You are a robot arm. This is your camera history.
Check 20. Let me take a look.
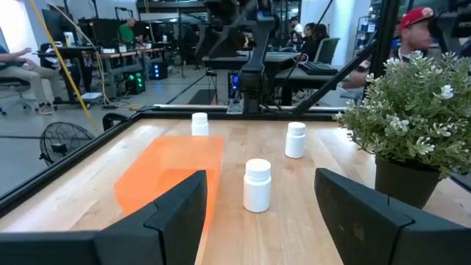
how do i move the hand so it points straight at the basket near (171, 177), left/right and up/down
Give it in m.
left by 0.134; down by 0.168
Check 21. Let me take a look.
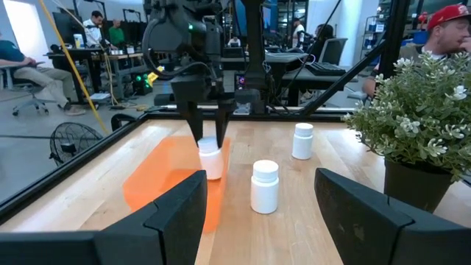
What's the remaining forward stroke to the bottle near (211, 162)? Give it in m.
0.264
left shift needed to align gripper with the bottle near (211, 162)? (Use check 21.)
yes
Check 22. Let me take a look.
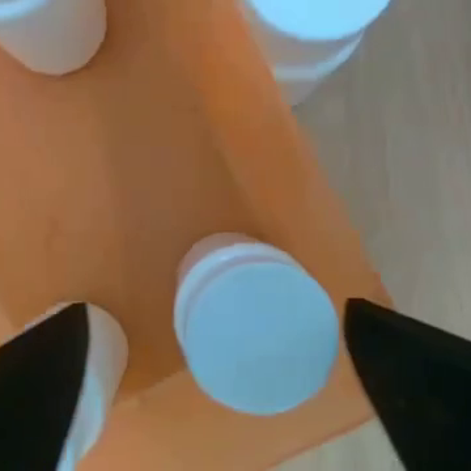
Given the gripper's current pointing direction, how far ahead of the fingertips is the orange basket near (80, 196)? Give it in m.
0.064
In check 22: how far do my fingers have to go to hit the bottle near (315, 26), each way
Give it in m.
right by 0.021; up by 0.068; forward by 0.007
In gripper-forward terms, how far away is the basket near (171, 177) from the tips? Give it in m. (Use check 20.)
0.292
